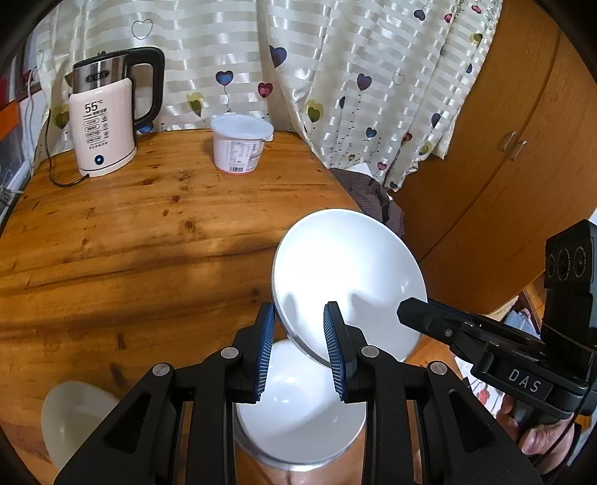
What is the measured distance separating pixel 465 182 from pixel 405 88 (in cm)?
43.1

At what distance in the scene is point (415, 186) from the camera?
2.999 ft

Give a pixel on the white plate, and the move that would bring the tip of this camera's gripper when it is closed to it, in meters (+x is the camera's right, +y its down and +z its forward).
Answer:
(349, 276), offset (0.040, -0.014, 0.039)

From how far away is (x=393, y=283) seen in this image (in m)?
0.164

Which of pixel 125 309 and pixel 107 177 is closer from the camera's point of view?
pixel 125 309

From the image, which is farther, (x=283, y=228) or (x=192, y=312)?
(x=283, y=228)

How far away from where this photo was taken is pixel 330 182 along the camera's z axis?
0.485m

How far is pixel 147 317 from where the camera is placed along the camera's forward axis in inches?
8.18

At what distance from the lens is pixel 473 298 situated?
29.17 inches

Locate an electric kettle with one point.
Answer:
[105, 123]

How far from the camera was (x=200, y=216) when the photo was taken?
0.319 m

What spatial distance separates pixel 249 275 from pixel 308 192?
223 millimetres

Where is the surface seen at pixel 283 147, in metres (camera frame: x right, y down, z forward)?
(-0.033, -0.256, 0.533)

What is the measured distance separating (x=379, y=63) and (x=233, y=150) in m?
0.636

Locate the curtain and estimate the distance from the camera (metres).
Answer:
[336,75], 0.491 metres

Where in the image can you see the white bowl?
(299,410)

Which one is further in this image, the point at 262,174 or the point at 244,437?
the point at 262,174

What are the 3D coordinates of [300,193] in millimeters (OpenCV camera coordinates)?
(8, -107, 424)

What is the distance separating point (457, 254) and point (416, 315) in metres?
0.903

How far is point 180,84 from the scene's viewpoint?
0.393 m

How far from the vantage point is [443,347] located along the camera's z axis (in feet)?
0.948

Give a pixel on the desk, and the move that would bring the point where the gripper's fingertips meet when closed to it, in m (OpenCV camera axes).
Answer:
(131, 231), offset (-0.235, -0.060, 0.133)

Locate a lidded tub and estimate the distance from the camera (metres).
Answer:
(241,146), 0.355 metres
